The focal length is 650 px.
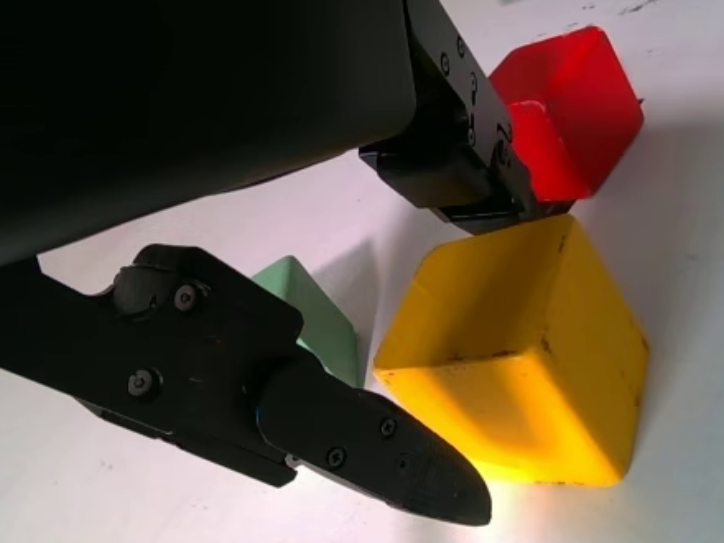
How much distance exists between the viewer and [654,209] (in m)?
0.22

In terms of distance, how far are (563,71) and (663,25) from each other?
118 mm

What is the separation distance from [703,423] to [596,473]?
2.9 centimetres

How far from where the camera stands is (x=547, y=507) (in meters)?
0.17

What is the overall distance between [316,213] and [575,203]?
0.16 meters

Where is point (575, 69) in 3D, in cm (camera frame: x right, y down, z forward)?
(7.4, -7.0, 22.3)

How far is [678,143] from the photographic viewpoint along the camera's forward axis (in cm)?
23.9

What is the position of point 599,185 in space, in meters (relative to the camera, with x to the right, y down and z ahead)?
(0.089, -0.032, 0.243)

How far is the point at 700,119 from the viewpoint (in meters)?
0.24

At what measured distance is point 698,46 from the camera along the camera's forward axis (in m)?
0.28

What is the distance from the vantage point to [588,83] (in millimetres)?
227

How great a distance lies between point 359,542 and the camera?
0.20 metres

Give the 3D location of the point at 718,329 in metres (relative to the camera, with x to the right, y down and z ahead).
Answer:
(0.097, 0.016, 0.175)

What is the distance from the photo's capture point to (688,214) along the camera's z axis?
0.695ft

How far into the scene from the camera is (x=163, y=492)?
0.28 metres
